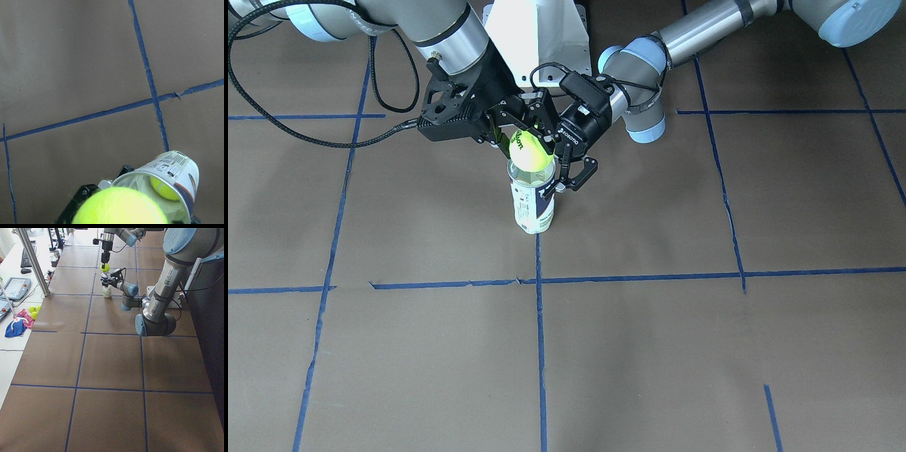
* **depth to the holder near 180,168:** 25 centimetres
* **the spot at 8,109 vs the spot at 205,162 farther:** The spot at 8,109
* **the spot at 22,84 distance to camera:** 53 centimetres
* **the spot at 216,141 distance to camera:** 36 centimetres
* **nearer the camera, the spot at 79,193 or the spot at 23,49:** The spot at 79,193
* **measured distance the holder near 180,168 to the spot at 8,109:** 46 centimetres
